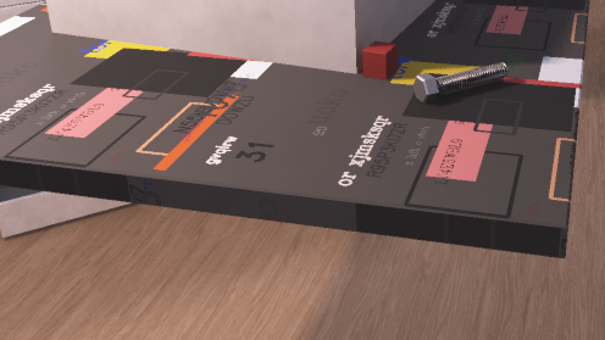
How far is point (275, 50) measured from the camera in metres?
0.89

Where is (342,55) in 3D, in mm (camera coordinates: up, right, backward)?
(120, 41, -856)

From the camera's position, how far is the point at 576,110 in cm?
75.2

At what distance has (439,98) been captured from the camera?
79.3 cm

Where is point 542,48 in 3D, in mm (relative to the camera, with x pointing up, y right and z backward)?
(136, 268, -896)

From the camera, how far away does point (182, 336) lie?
187.7 centimetres

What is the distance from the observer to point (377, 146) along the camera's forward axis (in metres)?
0.71

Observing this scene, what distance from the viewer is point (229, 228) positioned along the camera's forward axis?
224.9 cm

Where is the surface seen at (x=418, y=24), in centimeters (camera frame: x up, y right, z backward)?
(17.6, 14.1, -98.4)

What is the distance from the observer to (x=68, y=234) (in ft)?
7.47

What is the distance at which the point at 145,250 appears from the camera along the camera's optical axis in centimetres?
218.6

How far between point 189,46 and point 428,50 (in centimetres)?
27.0

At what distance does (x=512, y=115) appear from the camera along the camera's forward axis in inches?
29.56
